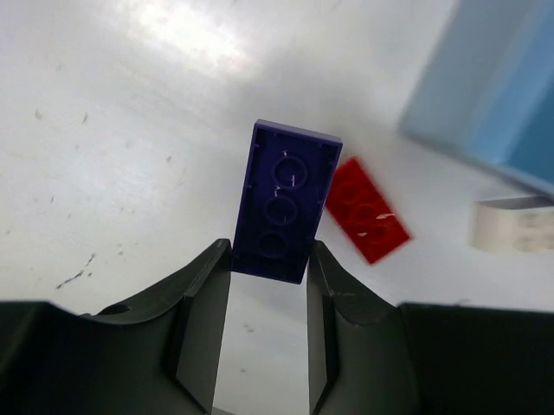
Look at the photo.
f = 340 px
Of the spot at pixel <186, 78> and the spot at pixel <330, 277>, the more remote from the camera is the spot at pixel <186, 78>.
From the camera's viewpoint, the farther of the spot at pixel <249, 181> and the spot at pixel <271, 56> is the spot at pixel <271, 56>.
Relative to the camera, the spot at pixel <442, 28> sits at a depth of 18.2 cm.
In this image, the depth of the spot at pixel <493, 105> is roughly 19.4 cm.
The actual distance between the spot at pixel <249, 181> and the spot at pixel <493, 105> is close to 15.4 cm.
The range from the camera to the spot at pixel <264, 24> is 17.9 cm.
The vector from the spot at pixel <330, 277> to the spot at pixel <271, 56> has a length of 13.5 cm.
